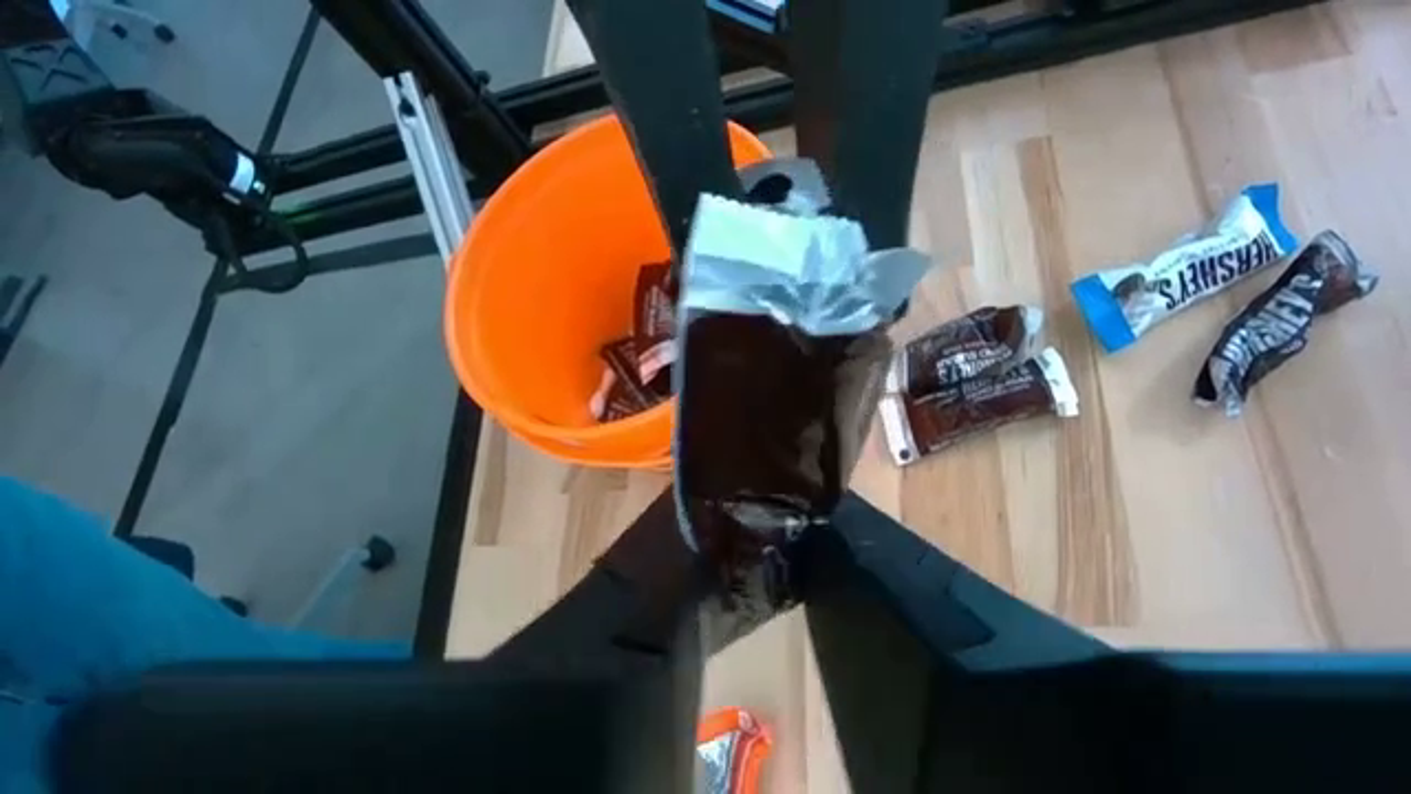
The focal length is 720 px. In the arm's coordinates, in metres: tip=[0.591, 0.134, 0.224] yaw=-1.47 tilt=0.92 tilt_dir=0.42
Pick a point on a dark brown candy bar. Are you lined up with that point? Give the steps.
Dark brown candy bar: at (1326, 279)
Where the gripper would land, going straight down: (771, 514)
Offset right in the image ≈ 0.167 m
Offset up in the image ≈ 0.135 m
Image right, in the arm's axes = (cos(yaw), sin(yaw)) = (cos(-1.47), sin(-1.47)) = (0.101, -0.995)
Image up, in the arm's axes = (-sin(yaw), cos(yaw)) = (0.995, 0.101)
Move = offset right * image right + offset up * image up = 0.167 * (0.101, -0.995) + 0.135 * (0.995, 0.101) = (0.151, -0.153) m
Target = tip + move = (0.591, 0.134) + (0.151, -0.153) = (0.742, -0.019) m
Length of the move = sqrt(0.151^2 + (-0.153)^2) = 0.215 m
Lined up (within 0.02 m)? 0.215 >= 0.02, so no
